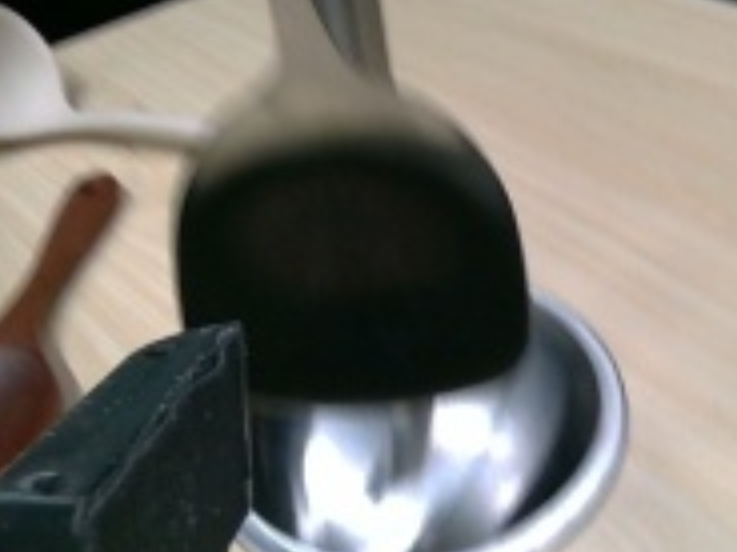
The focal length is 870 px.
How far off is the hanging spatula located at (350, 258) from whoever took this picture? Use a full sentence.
In camera coordinates, the hanging spatula located at (350, 258) has a depth of 19.3 cm.
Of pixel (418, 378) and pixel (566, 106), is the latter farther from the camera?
Yes.
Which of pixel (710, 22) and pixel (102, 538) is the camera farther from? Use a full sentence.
Between pixel (710, 22) and pixel (102, 538), the one lying at greater depth is pixel (710, 22).
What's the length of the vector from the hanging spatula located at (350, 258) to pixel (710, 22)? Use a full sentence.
Between the hanging spatula located at (350, 258) and pixel (710, 22), the distance is 40.0 cm.
